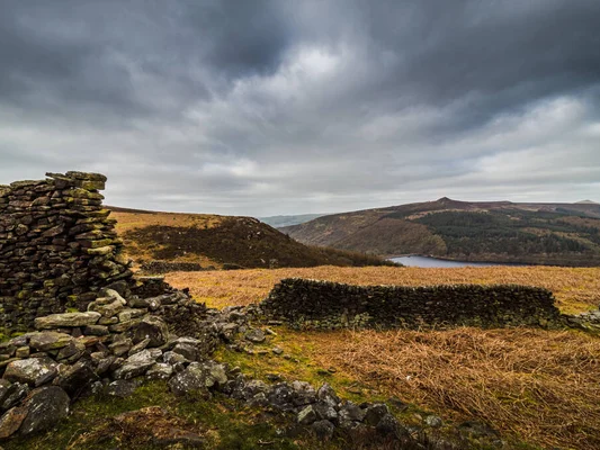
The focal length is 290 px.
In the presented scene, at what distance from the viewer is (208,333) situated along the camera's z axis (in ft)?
26.4

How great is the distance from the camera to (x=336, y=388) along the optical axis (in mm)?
6598

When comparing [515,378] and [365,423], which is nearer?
[365,423]

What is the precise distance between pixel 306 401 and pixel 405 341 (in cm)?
603

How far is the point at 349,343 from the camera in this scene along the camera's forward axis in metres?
9.73

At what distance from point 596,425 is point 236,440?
639 centimetres

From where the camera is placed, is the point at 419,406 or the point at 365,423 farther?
the point at 419,406

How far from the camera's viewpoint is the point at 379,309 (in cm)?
1191

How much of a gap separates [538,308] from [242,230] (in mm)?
57350

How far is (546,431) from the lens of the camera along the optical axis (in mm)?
5125

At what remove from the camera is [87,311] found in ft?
21.0

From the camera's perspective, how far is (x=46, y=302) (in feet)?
25.3

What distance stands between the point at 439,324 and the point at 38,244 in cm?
1383

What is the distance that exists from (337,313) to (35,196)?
423 inches

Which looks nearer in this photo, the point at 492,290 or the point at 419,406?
the point at 419,406

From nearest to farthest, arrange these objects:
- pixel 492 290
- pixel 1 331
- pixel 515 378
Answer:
pixel 515 378 < pixel 1 331 < pixel 492 290

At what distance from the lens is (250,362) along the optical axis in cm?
756

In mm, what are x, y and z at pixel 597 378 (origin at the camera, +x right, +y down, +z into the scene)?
(7138, 3710, 6971)

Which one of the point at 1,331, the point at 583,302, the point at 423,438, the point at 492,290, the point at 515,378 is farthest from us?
the point at 583,302

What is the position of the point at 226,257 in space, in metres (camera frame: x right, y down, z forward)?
(-13.35, 5.95, 52.03)

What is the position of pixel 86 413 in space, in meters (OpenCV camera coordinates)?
(-2.90, 2.56, 3.85)

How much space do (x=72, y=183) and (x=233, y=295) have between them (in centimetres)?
1137

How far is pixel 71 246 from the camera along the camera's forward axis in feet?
24.8
